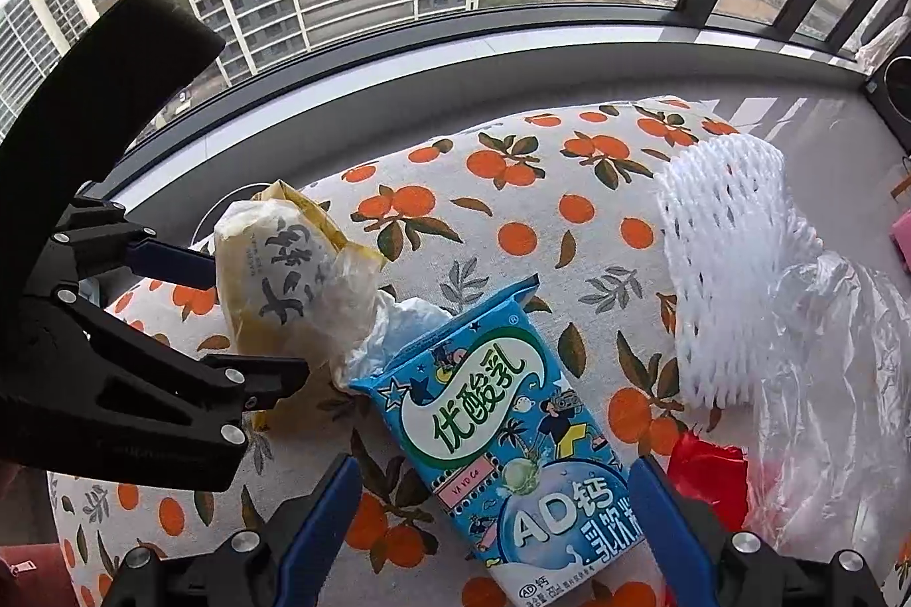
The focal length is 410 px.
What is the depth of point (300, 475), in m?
0.17
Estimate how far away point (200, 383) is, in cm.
9.0
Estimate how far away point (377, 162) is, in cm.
23.8
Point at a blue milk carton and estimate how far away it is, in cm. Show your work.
Pixel: (479, 404)
Edge pixels: (439, 498), (586, 406)
Size in pixels = sqrt((586 - 439)**2 + (498 - 406)**2) = 173 px
True size ~ 6.1 cm
Distance from the camera = focal length * true size / size in pixels = 410 * 6.1 / 173 = 14.5 cm
